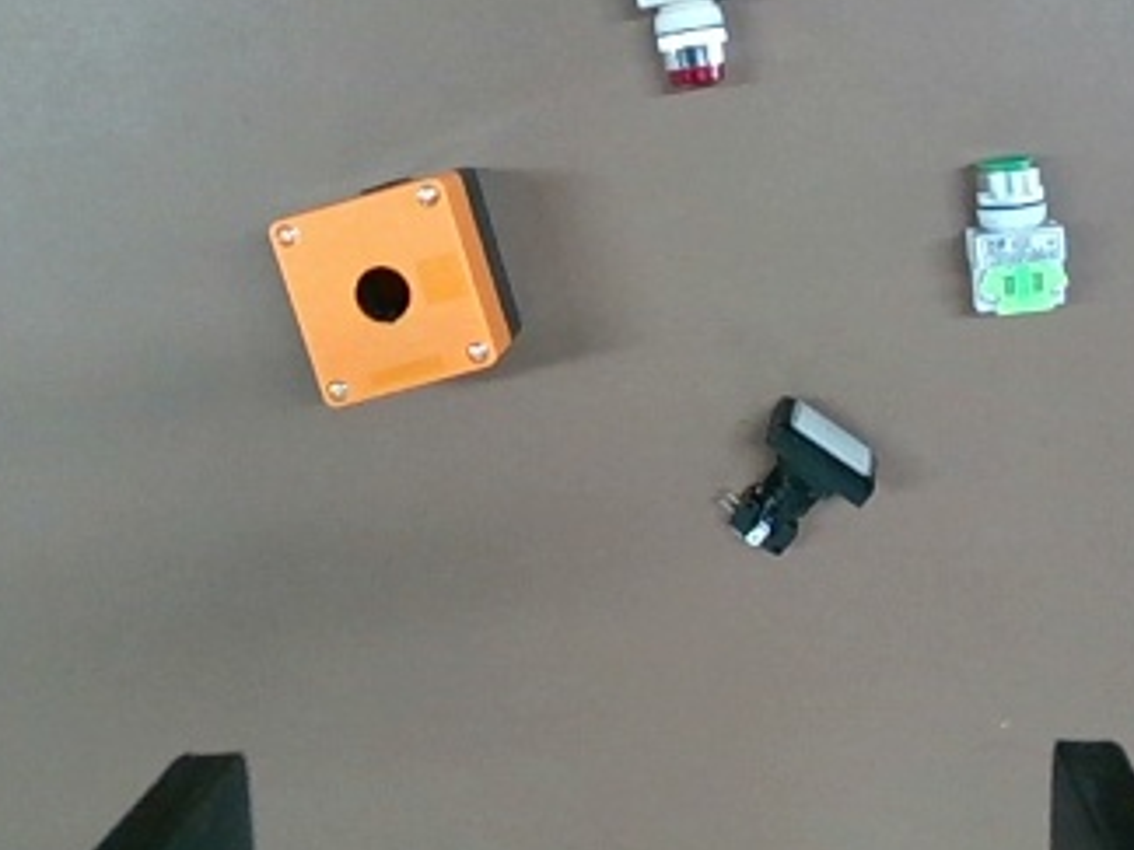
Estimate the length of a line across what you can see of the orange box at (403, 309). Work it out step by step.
True size ≈ 7.6 cm
Edge pixels: (369, 194), (425, 382)
Size in the image = √((425 - 369)² + (382 - 194)²) = 196 px
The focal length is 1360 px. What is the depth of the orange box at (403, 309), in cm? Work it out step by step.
Distance = focal length × true size / size in the image = 1360 × 7.6 / 196 = 52.7 cm
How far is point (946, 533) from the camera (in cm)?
60.6
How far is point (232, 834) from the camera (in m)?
0.15
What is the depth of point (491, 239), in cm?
57.5
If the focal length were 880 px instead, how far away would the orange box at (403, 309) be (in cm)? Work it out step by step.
Distance = focal length × true size / size in the image = 880 × 7.6 / 196 = 34.1 cm
